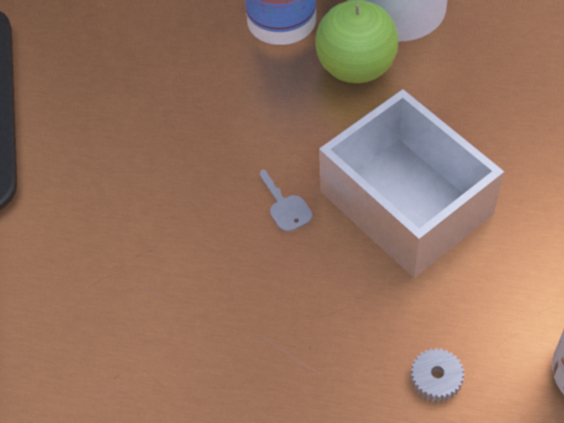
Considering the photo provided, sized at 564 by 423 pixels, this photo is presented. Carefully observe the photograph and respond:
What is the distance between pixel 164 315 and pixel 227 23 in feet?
0.942

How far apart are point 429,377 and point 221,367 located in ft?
0.465

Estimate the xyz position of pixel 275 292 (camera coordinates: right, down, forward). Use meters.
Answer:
(-0.005, 0.058, 0.707)

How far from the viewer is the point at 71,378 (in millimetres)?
678

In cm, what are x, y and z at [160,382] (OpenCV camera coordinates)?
(-8.3, 11.7, 67.3)

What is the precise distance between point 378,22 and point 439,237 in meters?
0.189

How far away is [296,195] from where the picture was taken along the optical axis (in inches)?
29.46

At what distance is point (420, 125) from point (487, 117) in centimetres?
8.1

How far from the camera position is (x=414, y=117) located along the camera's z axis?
73.5 cm

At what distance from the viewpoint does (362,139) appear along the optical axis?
73.2 cm

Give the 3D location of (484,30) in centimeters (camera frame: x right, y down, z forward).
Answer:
(17.4, -15.5, 83.8)

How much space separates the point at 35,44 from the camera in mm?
854

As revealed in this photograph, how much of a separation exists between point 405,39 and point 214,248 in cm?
25.5

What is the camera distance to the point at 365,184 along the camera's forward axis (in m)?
0.690

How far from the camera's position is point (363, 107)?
79.8 centimetres

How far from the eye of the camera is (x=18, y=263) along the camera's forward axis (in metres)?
0.732

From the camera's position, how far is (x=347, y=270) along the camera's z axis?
0.714 meters
